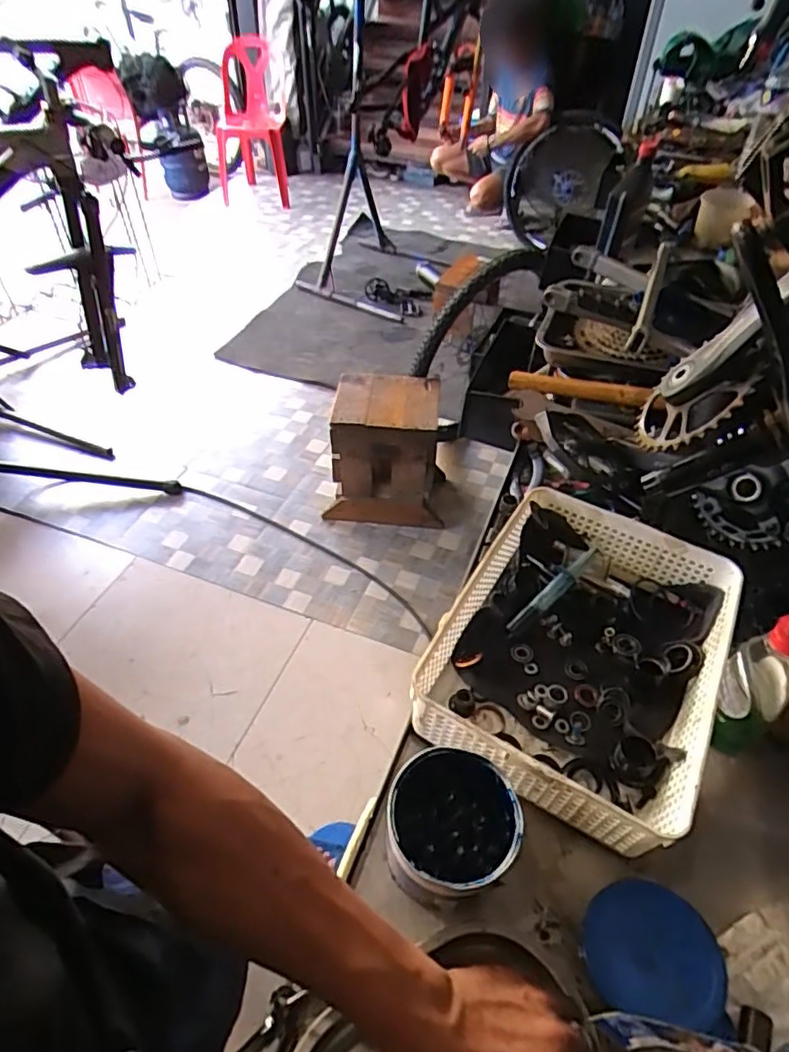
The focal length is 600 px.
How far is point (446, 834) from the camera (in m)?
0.453
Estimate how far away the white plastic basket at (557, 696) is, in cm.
61.8
